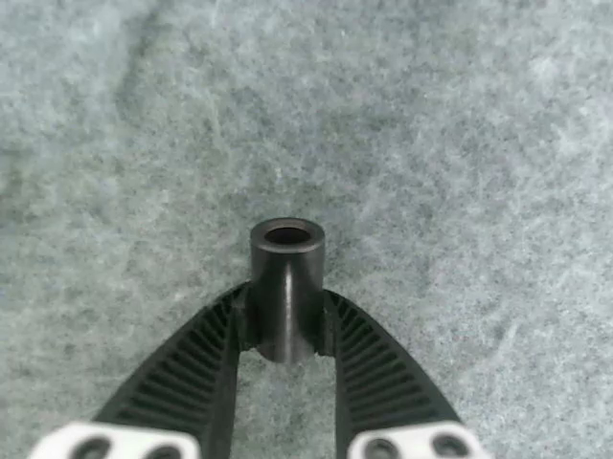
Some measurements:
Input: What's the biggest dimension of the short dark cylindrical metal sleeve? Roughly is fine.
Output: 40 mm.
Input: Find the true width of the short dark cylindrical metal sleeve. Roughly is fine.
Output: 19 mm.
